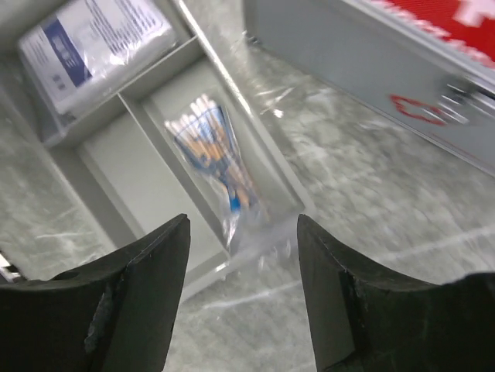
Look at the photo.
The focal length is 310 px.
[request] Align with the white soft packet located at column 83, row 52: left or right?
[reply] left
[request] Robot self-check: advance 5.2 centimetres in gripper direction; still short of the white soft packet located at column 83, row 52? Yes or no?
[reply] Yes.
